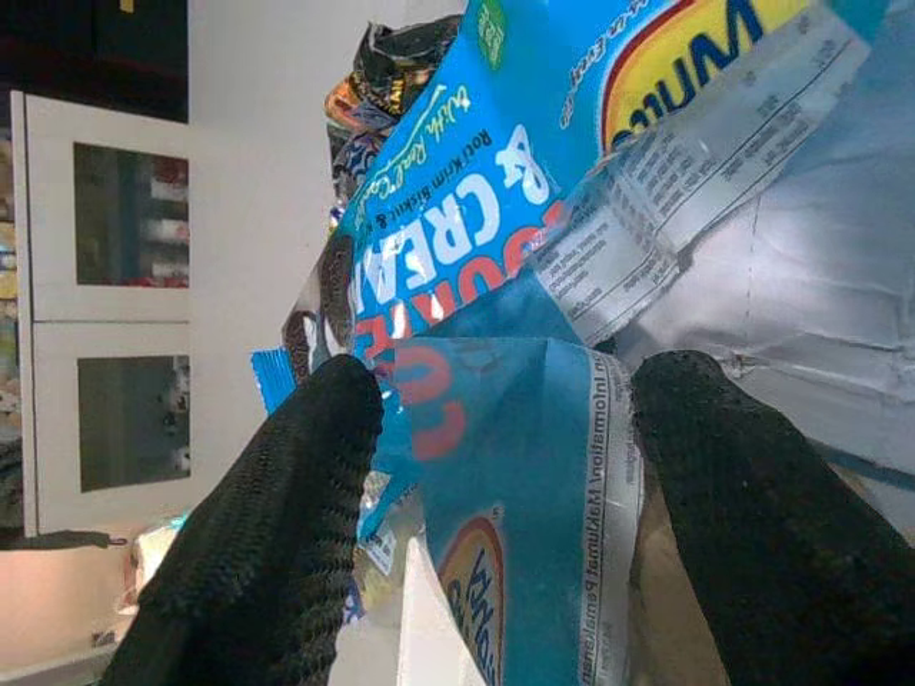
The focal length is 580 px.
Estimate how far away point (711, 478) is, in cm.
7.6
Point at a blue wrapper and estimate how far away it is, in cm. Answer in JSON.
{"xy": [486, 359], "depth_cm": 10.6}
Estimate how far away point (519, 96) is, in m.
0.114
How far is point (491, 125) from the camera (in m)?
0.121
